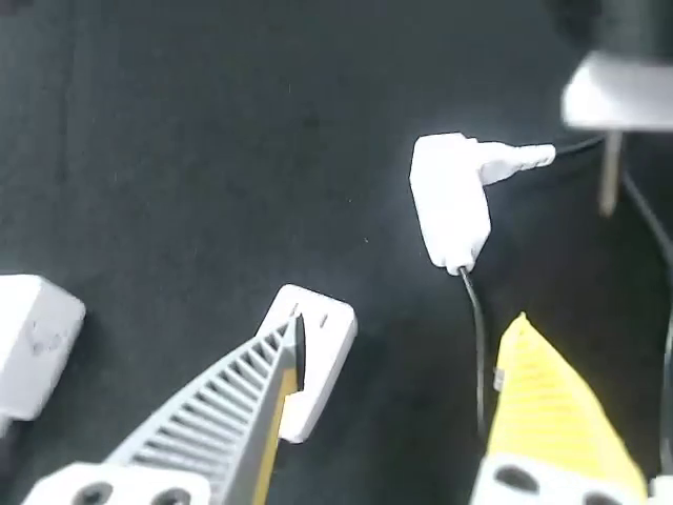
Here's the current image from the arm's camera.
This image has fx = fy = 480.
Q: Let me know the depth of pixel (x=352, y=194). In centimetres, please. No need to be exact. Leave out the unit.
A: 22
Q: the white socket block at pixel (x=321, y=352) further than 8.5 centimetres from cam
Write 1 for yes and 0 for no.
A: 1
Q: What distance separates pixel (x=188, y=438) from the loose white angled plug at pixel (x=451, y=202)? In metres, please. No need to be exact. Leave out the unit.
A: 0.14
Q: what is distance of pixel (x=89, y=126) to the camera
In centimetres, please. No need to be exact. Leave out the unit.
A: 26
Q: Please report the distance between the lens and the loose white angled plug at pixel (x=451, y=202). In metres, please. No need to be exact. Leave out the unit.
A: 0.19
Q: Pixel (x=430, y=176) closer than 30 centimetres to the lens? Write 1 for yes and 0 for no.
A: 1
